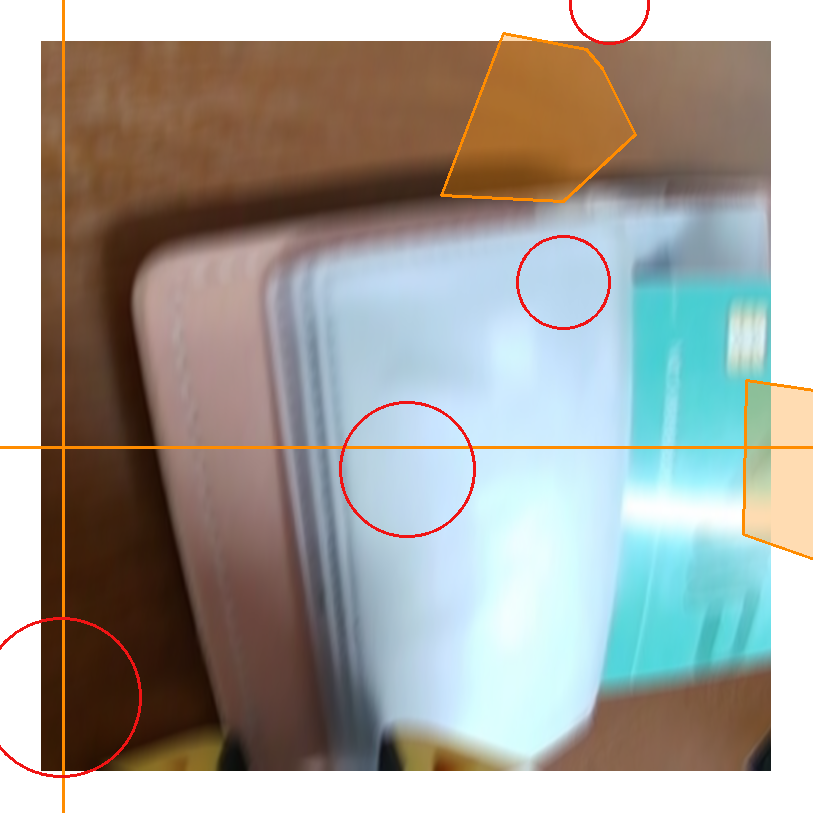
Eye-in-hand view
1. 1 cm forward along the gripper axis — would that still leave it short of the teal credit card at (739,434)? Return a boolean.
True
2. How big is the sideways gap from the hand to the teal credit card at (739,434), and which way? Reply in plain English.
Roughly 6.9 cm right for the teal credit card at (739,434).
